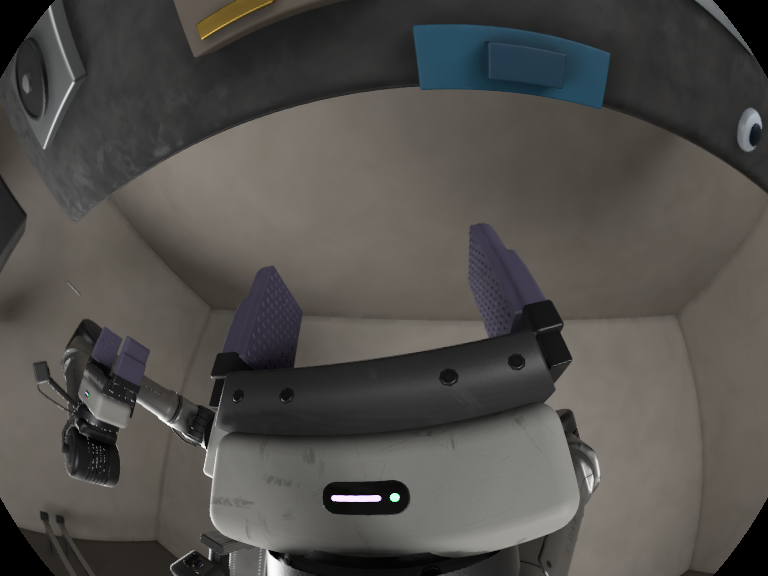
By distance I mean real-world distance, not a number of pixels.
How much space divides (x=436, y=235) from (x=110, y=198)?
2.414 m

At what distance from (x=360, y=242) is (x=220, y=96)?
121.1 centimetres

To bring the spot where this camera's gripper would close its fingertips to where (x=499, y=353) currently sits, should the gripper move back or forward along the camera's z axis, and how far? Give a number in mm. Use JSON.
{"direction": "back", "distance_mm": 70}

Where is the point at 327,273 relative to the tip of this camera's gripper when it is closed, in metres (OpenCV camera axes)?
(-0.358, -0.086, 1.531)

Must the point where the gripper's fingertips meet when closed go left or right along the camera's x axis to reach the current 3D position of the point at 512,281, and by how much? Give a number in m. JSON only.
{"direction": "right", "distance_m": 0.049}

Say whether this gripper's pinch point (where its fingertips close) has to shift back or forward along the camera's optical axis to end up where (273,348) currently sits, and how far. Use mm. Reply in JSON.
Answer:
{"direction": "back", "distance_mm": 23}

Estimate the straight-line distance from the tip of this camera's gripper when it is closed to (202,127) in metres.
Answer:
0.280

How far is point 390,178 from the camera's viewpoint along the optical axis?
41.03 inches

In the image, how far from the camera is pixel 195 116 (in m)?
0.197

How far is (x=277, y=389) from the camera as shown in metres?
0.066

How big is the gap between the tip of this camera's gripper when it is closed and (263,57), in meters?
0.226

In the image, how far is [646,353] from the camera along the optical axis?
1.424 meters

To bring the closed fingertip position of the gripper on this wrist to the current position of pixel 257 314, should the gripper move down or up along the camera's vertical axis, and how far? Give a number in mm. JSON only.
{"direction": "down", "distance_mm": 18}

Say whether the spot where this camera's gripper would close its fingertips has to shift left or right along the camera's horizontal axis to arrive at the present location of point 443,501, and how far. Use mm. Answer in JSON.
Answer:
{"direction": "right", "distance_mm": 16}

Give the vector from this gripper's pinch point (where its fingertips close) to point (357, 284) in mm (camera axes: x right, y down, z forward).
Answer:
(-170, -16, 1594)

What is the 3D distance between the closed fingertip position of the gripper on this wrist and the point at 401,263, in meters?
1.375

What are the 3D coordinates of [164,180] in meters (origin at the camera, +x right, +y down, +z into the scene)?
(-1.282, -0.628, 1.072)

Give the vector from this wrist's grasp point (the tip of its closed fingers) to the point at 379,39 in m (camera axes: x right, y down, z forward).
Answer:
(0.001, -0.191, 0.013)

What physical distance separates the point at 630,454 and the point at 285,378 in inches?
94.94

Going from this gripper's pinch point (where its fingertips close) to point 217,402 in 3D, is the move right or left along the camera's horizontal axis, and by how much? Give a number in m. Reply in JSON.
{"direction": "left", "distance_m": 0.054}
